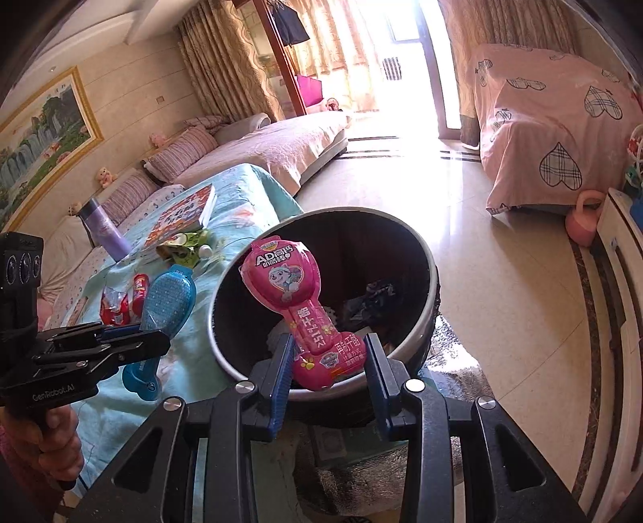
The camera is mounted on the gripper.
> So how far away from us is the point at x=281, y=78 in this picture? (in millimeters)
From the lens, the point at x=281, y=78 is about 1964 millimeters away.
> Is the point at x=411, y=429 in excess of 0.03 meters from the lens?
yep
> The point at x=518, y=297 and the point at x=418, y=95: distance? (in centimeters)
A straight line from the point at x=518, y=297 to the point at x=418, y=95 would be 297 centimeters long.
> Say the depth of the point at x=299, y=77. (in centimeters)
In camera coordinates, the point at x=299, y=77 has a depth of 238 centimeters.
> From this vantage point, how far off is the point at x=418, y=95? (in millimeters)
The distance between the lens and the point at x=418, y=95 is 2356 millimeters.
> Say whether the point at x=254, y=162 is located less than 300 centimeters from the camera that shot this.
yep
